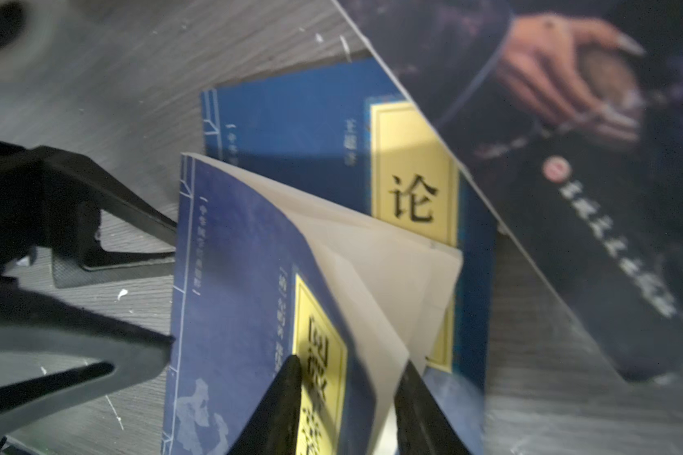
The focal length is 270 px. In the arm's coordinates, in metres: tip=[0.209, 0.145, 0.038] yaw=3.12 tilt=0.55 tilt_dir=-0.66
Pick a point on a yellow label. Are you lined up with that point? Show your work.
Yellow label: pixel (318, 343)
Where the gripper would land: (352, 368)
Offset right in the image ≈ -0.009 m
Offset up in the image ≈ 0.010 m
Image right, in the arm's axes = (cos(yaw), sin(yaw)) = (cos(3.12), sin(3.12)) = (-1.000, 0.022)
Image up, in the arm's axes = (-sin(yaw), cos(yaw)) = (-0.022, -1.000)
Move = offset right * image right + offset up * image up = -0.009 * (-1.000, 0.022) + 0.010 * (-0.022, -1.000) = (0.009, -0.010) m
New position = tip + move = (0.209, 0.145) + (0.009, -0.010) = (0.218, 0.135) m
Length of the move = sqrt(0.009^2 + (-0.010)^2) = 0.013 m
Lined up (within 0.02 m)? 0.013 < 0.02, so yes
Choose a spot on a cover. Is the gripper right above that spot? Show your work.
Cover: pixel (579, 76)
Where the gripper would land: (352, 368)
Offset right in the image ≈ 0.055 m
Offset up in the image ≈ 0.084 m
Image right, in the arm's axes = (cos(yaw), sin(yaw)) = (cos(3.12), sin(3.12)) = (-1.000, 0.022)
Image up, in the arm's axes = (-sin(yaw), cos(yaw)) = (-0.022, -1.000)
Move = offset right * image right + offset up * image up = 0.055 * (-1.000, 0.022) + 0.084 * (-0.022, -1.000) = (-0.057, -0.083) m
New position = tip + move = (0.209, 0.145) + (-0.057, -0.083) = (0.152, 0.062) m
Length of the move = sqrt((-0.057)^2 + (-0.083)^2) = 0.101 m
Lined up (within 0.02 m)? 0.101 >= 0.02, so no
